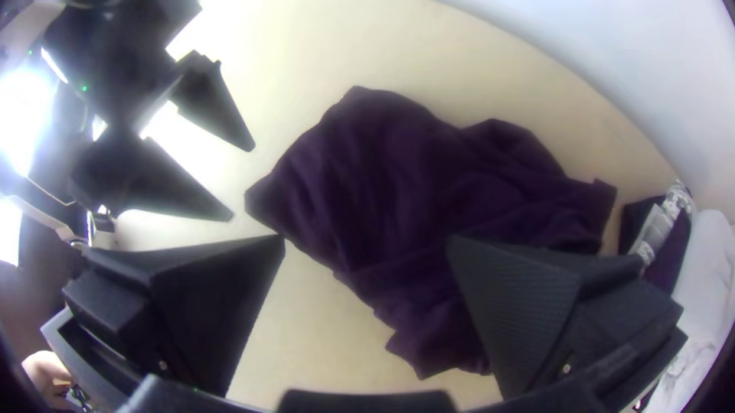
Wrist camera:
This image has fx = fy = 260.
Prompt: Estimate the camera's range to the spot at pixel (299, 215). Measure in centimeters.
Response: 18.6

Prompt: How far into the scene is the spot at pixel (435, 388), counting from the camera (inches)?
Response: 8.2

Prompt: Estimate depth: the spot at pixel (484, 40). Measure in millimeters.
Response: 288

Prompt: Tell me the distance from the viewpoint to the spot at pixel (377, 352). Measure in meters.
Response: 0.229

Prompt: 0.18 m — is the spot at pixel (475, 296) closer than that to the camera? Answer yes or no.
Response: yes

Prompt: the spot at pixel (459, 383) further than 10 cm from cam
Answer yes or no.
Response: yes

